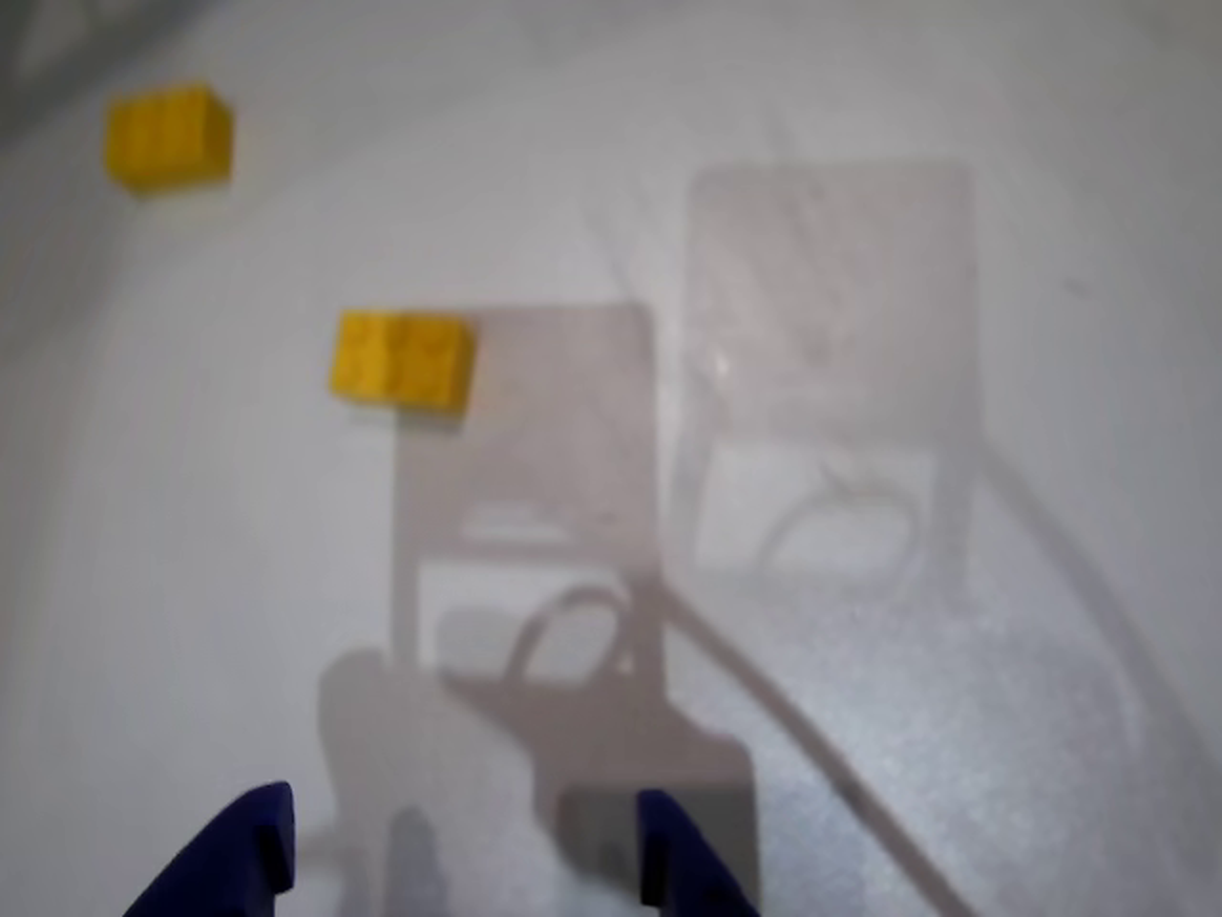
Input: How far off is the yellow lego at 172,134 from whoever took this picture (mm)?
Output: About 147 mm from the camera.
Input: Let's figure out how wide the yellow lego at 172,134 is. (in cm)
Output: Just about 2.1 cm.
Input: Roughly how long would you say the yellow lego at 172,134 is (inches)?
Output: Somewhere around 1.2 in.
